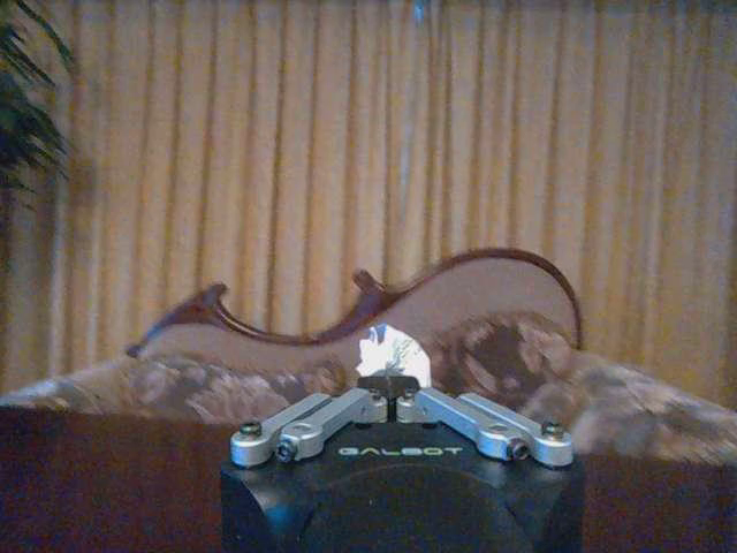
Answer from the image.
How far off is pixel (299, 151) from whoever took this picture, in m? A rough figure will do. 2.2 meters.
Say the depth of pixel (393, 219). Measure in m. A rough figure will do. 2.2 meters.
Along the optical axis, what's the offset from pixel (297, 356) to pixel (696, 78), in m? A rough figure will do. 0.5 meters.
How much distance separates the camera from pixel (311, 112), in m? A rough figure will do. 2.2 meters.
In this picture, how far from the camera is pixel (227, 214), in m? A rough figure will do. 2.2 meters.
